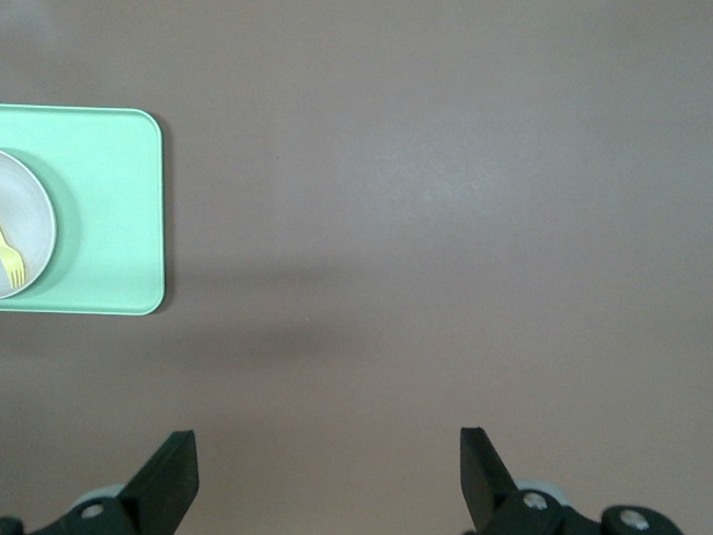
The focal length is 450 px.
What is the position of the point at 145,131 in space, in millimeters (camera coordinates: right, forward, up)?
(-270, 574, 174)

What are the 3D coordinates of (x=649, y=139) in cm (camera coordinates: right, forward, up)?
(38.0, 57.5, 16.5)

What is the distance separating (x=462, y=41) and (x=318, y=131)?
0.213 m

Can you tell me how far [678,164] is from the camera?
57.8cm

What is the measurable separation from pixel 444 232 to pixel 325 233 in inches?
6.17

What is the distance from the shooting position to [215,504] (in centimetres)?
63.3

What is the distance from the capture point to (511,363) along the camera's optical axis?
609mm

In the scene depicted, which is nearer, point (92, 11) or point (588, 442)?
point (92, 11)

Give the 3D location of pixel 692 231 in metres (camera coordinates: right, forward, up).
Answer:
(0.446, 0.588, 0.048)

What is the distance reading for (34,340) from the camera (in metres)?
0.608

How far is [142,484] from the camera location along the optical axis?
11.5 centimetres

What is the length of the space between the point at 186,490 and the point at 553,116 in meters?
0.593

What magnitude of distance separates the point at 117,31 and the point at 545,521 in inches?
26.68

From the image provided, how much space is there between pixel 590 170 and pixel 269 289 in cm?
44.9

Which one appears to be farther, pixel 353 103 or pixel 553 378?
pixel 553 378

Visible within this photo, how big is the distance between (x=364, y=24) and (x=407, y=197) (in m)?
0.222

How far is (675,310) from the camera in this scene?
600 mm

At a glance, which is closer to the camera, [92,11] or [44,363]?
[92,11]

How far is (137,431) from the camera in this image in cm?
62.1

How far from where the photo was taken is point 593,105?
0.571m

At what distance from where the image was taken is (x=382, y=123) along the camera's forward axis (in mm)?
575
